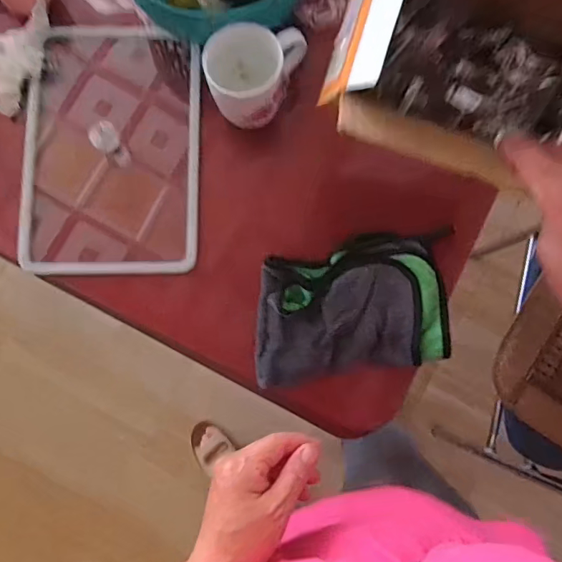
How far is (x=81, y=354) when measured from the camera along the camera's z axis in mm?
1314

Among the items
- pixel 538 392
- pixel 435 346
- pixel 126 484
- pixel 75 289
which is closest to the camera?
pixel 435 346

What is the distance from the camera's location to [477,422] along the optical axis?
1.19 meters

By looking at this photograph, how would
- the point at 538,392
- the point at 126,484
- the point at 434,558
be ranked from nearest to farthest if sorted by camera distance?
the point at 434,558, the point at 538,392, the point at 126,484

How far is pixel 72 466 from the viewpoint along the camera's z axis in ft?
4.29

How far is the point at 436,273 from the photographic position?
0.52m

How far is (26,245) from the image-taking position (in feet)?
1.71

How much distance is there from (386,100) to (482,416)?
105.7cm

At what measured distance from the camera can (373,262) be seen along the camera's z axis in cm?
50.7

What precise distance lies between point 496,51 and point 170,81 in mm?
415

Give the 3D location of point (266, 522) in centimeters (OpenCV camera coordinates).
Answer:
(-1.0, 16.6, 31.8)

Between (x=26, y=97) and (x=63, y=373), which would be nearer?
(x=26, y=97)

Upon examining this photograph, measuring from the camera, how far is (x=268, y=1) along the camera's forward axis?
504mm

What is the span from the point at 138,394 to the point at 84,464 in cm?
24.6

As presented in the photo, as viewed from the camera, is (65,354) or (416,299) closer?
(416,299)

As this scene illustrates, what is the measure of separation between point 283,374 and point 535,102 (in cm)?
32.9

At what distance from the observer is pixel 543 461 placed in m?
0.79

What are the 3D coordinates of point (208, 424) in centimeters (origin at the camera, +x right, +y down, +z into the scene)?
(-19.3, 38.4, 124.8)

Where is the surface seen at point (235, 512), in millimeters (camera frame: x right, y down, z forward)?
(-32, 160, 320)

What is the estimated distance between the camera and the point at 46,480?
51.68 inches

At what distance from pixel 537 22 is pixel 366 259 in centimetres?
25.2

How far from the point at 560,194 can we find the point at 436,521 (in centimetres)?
28.1
